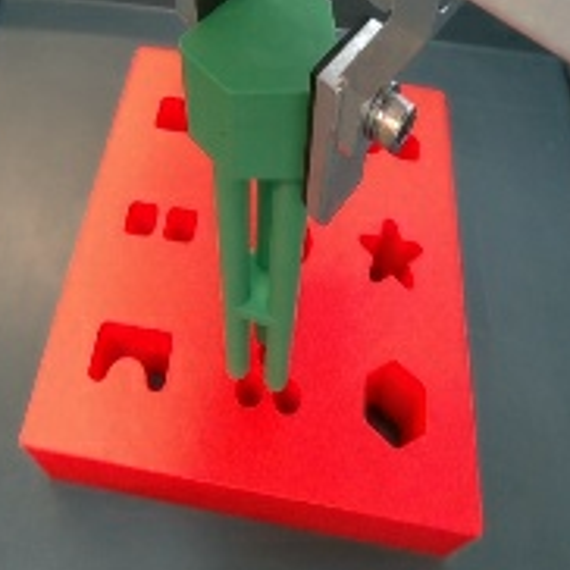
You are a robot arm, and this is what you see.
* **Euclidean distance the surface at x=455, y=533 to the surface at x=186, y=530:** 139 mm
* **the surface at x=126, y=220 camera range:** 290 mm
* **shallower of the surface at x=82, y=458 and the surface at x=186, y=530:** The surface at x=82, y=458
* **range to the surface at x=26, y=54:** 400 mm
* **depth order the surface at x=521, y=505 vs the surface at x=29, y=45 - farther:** The surface at x=29, y=45
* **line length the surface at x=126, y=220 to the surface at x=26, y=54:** 209 mm
